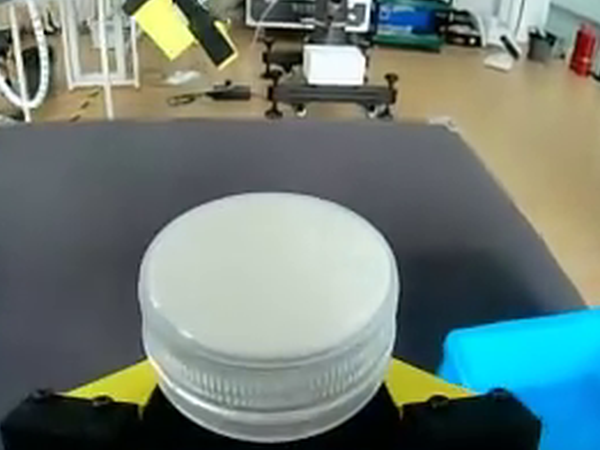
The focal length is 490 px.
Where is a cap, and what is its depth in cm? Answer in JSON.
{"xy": [270, 304], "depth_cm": 7.4}
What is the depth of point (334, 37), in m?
2.479
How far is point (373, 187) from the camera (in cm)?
53.6
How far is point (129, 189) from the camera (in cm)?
50.3
